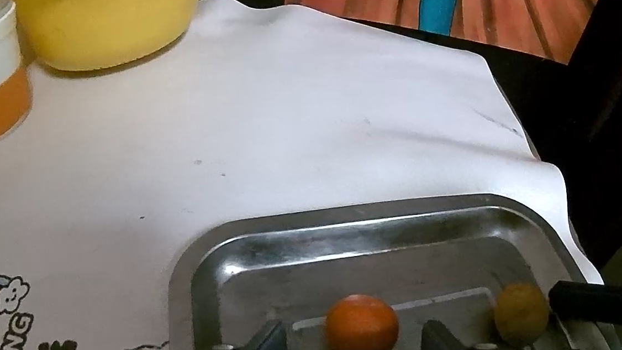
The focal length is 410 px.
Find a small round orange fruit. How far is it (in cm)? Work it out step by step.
Location: (360, 324)
Endpoints: (325, 327), (398, 327)
Apparent size = 398 - 325 = 73 px
Physical size ≈ 2.9 cm
Depth = focal length * physical size / apparent size = 410 * 2.9 / 73 = 16.3 cm
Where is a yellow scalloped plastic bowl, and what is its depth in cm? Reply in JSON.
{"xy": [111, 22], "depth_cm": 24.1}
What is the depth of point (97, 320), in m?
0.158
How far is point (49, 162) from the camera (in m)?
0.214
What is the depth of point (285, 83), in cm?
31.1
